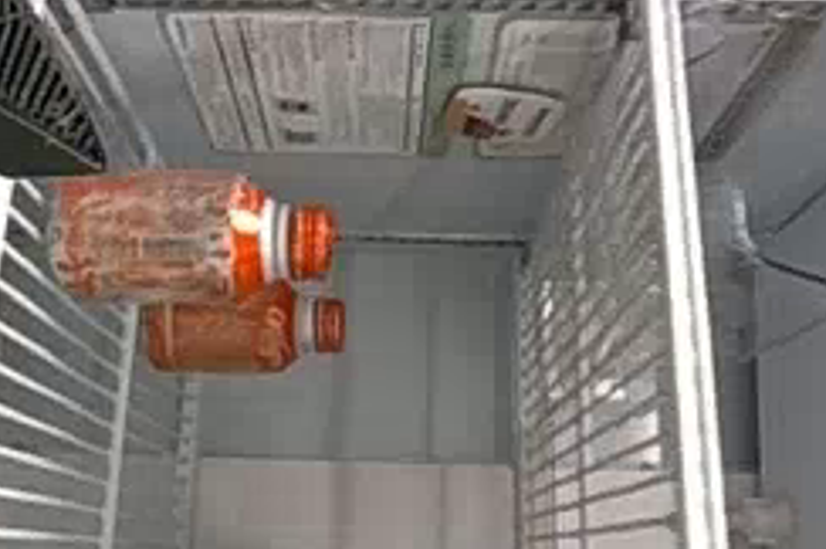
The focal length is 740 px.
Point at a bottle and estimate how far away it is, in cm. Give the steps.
Position in the image: (160, 235)
Opposite edges: (49, 235), (333, 235)
Size in pixels = 333 − 49 = 284 px
True size ≈ 13.1 cm
Depth = focal length × true size ÷ size in pixels = 740 × 13.1 ÷ 284 = 34.1 cm
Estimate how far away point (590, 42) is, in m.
0.389
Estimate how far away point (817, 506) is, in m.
0.514
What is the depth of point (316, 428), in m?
0.631
